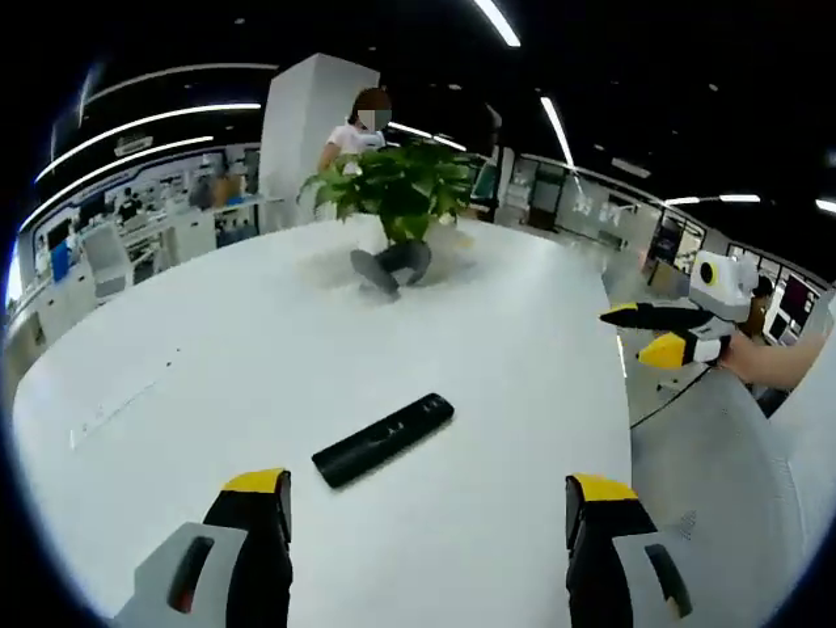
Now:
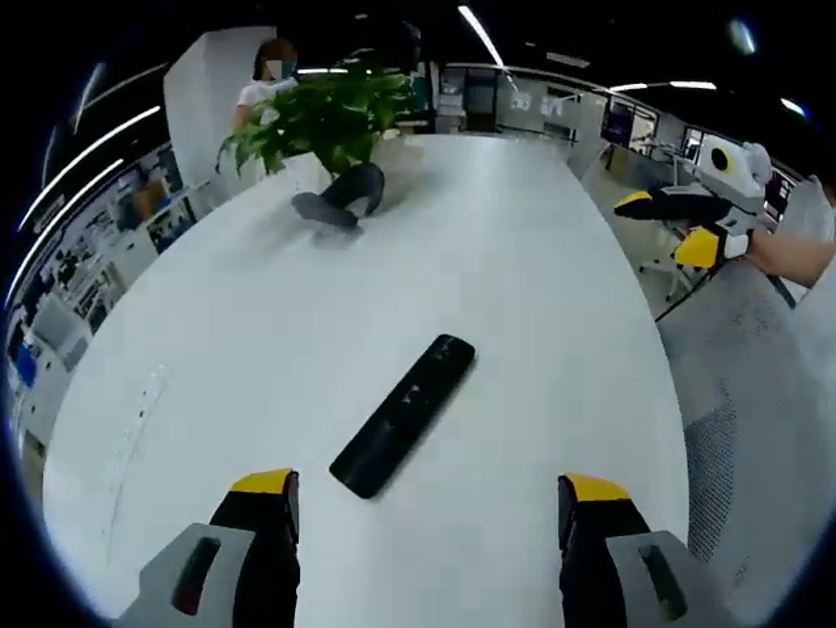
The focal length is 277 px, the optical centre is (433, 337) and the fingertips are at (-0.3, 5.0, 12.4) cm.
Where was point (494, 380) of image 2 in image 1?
[465, 437]
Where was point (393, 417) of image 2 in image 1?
[375, 437]
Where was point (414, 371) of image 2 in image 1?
[402, 412]
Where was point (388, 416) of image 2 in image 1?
[371, 436]
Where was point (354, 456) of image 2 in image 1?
[336, 454]
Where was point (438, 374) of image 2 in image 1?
[420, 419]
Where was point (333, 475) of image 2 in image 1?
[314, 462]
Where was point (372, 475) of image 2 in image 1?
[344, 471]
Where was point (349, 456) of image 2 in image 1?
[332, 453]
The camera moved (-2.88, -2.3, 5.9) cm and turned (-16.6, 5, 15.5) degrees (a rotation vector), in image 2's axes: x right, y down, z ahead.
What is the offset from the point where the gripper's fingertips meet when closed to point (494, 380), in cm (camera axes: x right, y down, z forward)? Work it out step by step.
Same point in image 1: (465, 437)
Lens distortion: small
With the camera's turn undone = (465, 437) rotated by (16.6, -5, -15.5) degrees = (453, 345)
Shift in x = 453 − 494 = -41 px
Pixels from centre = 453 − 433 = 20 px
Depth = (focal length × move right − pixels from centre × move ahead) / shift = (277 × (-2.88) − 20 × 5.9) / (-41) = (-797.76 − 118) / (-41) = -915.76 / (-41) = 22.3 cm
Right of the camera ≈ 5.1 cm
Down from the camera ≈ 3.5 cm
From the fingertips = (right, down, depth) − fingertips = (5.1, 3.5, 22.3) − (-0.3, 5.0, 12.4) = (5.4, -1.5, 9.9) cm
Between the fingers? no
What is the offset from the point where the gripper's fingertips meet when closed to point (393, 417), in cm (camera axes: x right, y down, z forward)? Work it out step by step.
Same point in image 1: (375, 437)
Lens distortion: too large to triangulate
Depth ≈ 19.2 cm
Right of the camera ≈ -2.8 cm
Down from the camera ≈ 5.7 cm
From the fingertips = (right, down, depth) − fingertips = (-2.8, 5.7, 19.2) − (-0.3, 5.0, 12.4) = (-2.5, 0.7, 6.8) cm
Between the fingers? no
